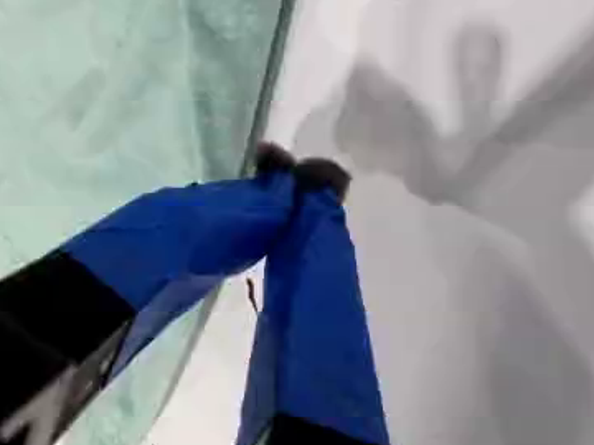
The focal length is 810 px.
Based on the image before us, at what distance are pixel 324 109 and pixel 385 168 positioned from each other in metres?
0.021

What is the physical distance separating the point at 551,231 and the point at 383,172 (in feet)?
0.128

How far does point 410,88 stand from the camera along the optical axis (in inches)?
6.75

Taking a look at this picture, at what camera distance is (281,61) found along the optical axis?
193 millimetres

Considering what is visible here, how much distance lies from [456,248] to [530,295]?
18mm

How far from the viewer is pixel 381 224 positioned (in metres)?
0.182

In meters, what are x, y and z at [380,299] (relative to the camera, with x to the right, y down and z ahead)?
(0.019, 0.018, 0.185)

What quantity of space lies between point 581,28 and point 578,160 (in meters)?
0.024

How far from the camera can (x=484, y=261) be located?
167 mm

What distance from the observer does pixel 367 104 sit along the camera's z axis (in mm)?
179

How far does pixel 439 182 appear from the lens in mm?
171

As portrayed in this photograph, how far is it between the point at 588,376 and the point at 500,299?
22 millimetres

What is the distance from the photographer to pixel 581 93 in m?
0.150

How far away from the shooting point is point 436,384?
0.179 metres

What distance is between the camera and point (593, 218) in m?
0.153

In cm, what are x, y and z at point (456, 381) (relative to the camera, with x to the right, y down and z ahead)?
(3.5, 3.5, 17.6)

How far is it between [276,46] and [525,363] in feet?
0.300

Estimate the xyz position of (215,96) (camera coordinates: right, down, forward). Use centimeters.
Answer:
(-2.0, -3.1, 20.3)
